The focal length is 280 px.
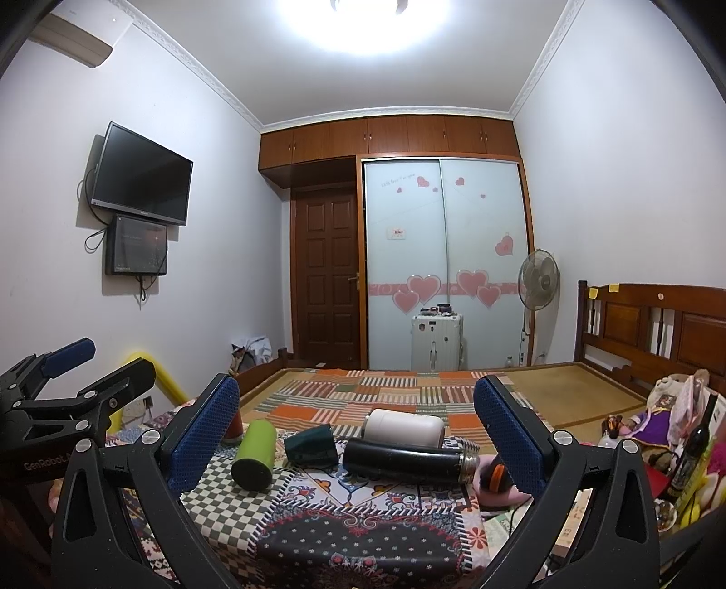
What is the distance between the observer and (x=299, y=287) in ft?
10.115

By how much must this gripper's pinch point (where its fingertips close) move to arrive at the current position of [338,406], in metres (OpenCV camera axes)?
(-0.070, 0.402, 0.971)

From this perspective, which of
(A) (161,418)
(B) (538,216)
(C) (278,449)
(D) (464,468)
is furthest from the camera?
(B) (538,216)

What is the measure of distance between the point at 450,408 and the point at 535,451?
3.513 feet

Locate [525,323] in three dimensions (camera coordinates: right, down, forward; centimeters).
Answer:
(126.5, 17.1, 181.0)

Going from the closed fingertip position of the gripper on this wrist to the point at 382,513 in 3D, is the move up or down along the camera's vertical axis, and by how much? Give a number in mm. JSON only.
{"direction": "down", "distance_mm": 253}

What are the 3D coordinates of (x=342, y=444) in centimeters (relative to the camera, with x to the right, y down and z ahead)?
(-2.4, 27.9, 49.4)

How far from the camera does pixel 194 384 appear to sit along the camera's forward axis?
1574mm

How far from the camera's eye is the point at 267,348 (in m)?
2.183

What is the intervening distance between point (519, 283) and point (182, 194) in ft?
7.275

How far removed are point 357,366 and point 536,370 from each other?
6.024 feet

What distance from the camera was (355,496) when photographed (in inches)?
13.33

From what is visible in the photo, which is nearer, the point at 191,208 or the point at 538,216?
the point at 191,208

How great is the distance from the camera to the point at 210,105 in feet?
5.066

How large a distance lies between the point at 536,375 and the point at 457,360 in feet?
2.215

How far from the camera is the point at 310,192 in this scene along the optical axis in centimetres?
301.5

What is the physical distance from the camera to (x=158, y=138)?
3.761 ft

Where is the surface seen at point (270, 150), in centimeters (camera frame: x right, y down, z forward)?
(-83.7, -149.0, 241.0)

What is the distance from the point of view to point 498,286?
2.148m

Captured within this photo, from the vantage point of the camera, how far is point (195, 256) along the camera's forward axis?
5.420 feet

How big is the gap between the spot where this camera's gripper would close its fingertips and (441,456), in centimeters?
31.6

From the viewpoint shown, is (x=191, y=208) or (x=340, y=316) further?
(x=340, y=316)

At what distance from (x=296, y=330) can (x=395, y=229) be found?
5.246 ft

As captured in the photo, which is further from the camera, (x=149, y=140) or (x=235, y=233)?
(x=235, y=233)

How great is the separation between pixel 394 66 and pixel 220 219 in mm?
1789

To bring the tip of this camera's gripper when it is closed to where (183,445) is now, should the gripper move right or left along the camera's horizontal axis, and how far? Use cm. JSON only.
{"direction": "left", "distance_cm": 5.3}

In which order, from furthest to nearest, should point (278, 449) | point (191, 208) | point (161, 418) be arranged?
point (191, 208), point (161, 418), point (278, 449)
